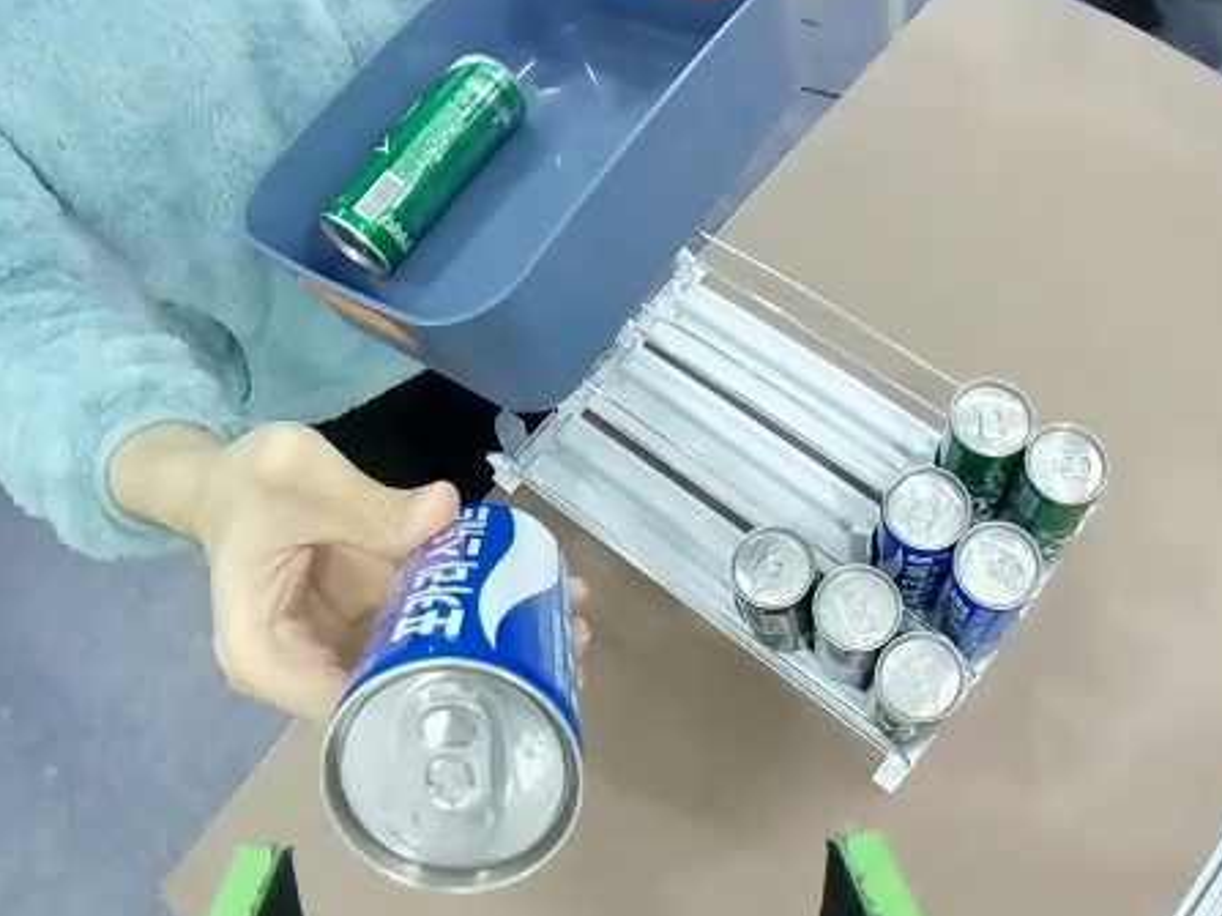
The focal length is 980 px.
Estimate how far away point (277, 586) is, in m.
0.324
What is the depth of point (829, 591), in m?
0.555
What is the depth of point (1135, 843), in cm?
57.0
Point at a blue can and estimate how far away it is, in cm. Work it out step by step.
Location: (928, 504)
Edges: (880, 522), (952, 549)
Size in the image = sqrt((952 - 880)^2 + (549 - 522)^2) = 77 px
Real size: about 4.4 cm
Distance = focal length * real size / size in the image = 980 * 4.4 / 77 = 56.0 cm
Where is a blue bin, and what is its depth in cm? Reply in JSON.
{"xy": [564, 269], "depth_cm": 42.2}
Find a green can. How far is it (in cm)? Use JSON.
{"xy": [446, 135], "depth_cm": 51.6}
